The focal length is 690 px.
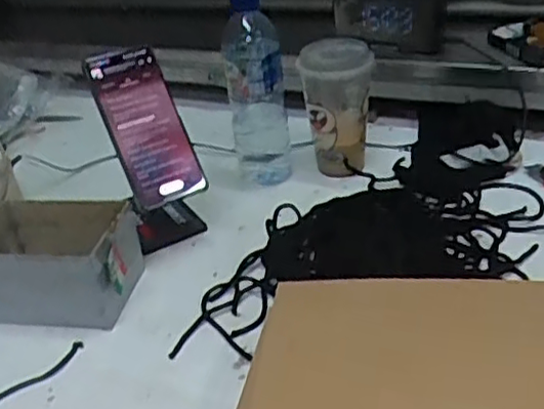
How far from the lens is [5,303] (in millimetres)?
630

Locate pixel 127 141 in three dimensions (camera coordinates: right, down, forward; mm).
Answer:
(-144, -62, 681)

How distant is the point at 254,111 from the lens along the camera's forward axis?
2.587ft

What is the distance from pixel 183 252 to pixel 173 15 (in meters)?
0.521

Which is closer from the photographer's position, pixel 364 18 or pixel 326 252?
pixel 326 252

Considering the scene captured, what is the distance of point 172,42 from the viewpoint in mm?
1139

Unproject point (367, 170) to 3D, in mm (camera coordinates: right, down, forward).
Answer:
(114, -40, 822)

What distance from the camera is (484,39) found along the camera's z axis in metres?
0.862

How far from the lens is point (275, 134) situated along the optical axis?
81.3 cm

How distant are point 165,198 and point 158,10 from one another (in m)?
0.517

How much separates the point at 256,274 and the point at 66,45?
2.535 ft

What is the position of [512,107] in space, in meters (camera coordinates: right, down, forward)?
(0.293, -0.119, 0.839)

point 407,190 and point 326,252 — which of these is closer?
point 326,252

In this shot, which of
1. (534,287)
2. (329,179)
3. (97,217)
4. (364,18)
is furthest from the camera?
(364,18)

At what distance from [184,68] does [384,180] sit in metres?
0.415

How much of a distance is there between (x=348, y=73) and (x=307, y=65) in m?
0.052

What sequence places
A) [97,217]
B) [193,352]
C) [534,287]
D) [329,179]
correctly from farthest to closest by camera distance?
1. [329,179]
2. [97,217]
3. [193,352]
4. [534,287]

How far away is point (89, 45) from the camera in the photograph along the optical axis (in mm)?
1229

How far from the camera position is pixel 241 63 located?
0.743 metres

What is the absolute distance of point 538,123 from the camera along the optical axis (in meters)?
0.851

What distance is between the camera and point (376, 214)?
2.321ft

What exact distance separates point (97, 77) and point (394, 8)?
397 mm

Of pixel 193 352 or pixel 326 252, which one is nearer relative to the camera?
pixel 193 352
